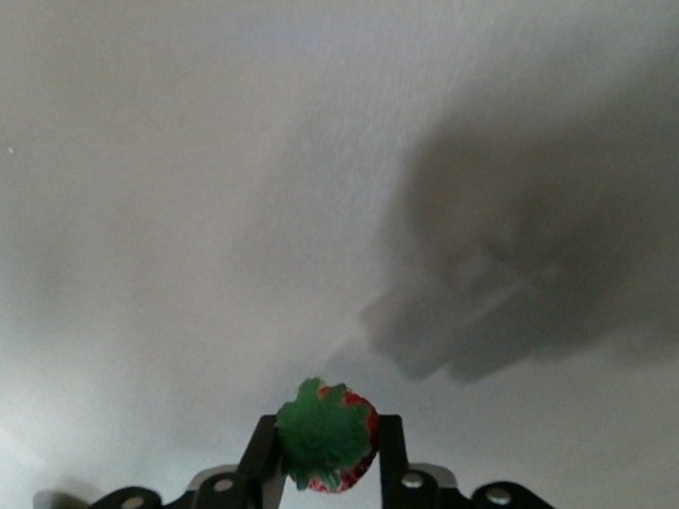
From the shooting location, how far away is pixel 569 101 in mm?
115

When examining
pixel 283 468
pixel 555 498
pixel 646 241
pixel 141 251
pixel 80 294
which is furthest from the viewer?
pixel 80 294

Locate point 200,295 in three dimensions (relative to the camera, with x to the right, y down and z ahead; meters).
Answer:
(-0.056, 0.017, 0.206)

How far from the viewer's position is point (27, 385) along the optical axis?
1.040 feet

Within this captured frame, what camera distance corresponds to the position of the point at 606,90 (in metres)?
0.11

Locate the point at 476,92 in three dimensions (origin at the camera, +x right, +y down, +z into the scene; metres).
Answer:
(0.035, -0.041, 0.123)

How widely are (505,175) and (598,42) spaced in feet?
0.12

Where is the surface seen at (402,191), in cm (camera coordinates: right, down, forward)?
(1.9, -1.8, 14.5)

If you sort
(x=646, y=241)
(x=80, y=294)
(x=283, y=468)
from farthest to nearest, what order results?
(x=80, y=294) > (x=283, y=468) > (x=646, y=241)

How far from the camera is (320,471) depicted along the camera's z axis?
13.9cm

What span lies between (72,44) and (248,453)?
5.65 inches

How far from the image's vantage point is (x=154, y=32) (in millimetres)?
154

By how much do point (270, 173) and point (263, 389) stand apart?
4.08 inches

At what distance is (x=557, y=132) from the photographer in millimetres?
120

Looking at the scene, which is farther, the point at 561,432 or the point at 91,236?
the point at 91,236

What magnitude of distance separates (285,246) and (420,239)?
0.162 feet

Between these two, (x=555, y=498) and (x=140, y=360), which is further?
(x=140, y=360)

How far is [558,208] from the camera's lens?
128 mm

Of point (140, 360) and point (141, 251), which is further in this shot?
point (140, 360)

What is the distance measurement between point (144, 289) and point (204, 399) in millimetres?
64

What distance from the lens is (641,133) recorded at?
0.367 ft

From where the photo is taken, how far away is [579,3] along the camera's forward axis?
106 millimetres

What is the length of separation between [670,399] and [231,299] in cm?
15.4
